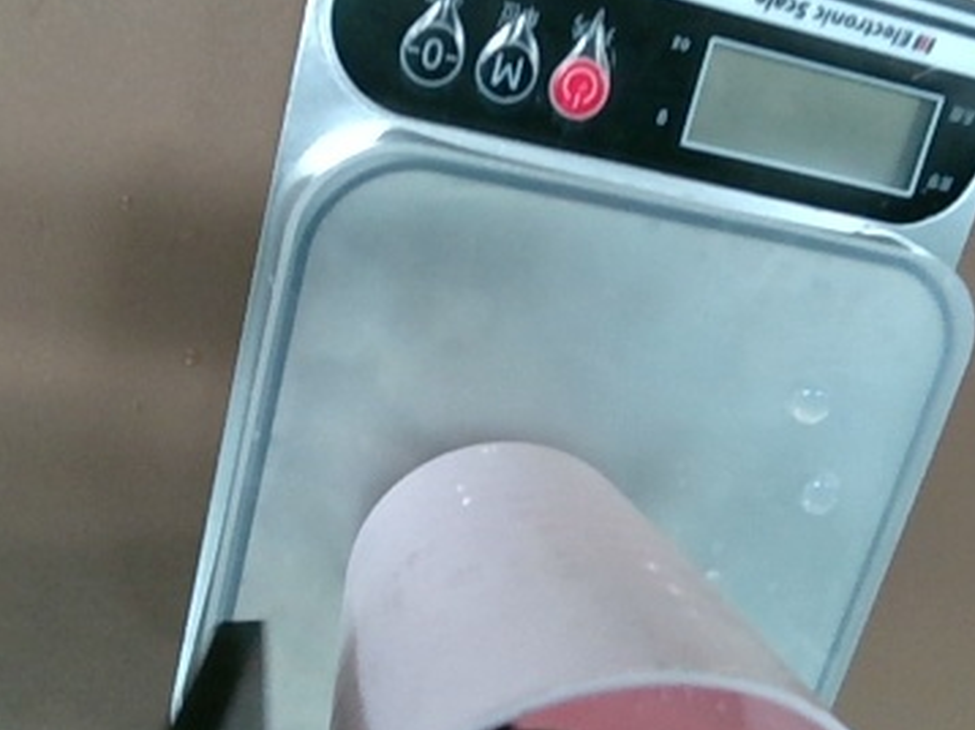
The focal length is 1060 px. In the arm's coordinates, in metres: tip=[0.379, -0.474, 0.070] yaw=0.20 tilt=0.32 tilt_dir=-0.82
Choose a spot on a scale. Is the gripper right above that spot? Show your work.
Scale: pixel (635, 167)
Going straight down, the gripper lands at: (353, 675)
Offset right in the image: about 0.062 m
Offset up in the image: about 0.066 m
Image right, in the arm's axes = (cos(yaw), sin(yaw)) = (cos(0.20), sin(0.20)) = (0.980, 0.199)
Image up, in the arm's axes = (-sin(yaw), cos(yaw)) = (-0.199, 0.980)
Move = offset right * image right + offset up * image up = 0.062 * (0.980, 0.199) + 0.066 * (-0.199, 0.980) = (0.048, 0.077) m
New position = tip + move = (0.379, -0.474) + (0.048, 0.077) = (0.427, -0.397) m
Length of the move = sqrt(0.048^2 + 0.077^2) = 0.091 m
Lined up (within 0.02 m)? 0.091 >= 0.02, so no
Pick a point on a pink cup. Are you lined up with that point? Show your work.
Pink cup: pixel (513, 592)
Going straight down, the gripper lands at: (353, 675)
Offset right in the image: about 0.022 m
Offset up in the image: about 0.023 m
Image right, in the arm's axes = (cos(yaw), sin(yaw)) = (cos(0.20), sin(0.20)) = (0.980, 0.199)
Image up, in the arm's axes = (-sin(yaw), cos(yaw)) = (-0.199, 0.980)
Move = offset right * image right + offset up * image up = 0.022 * (0.980, 0.199) + 0.023 * (-0.199, 0.980) = (0.017, 0.027) m
New position = tip + move = (0.379, -0.474) + (0.017, 0.027) = (0.396, -0.447) m
Length of the move = sqrt(0.017^2 + 0.027^2) = 0.032 m
Lined up (within 0.02 m)? 0.032 >= 0.02, so no
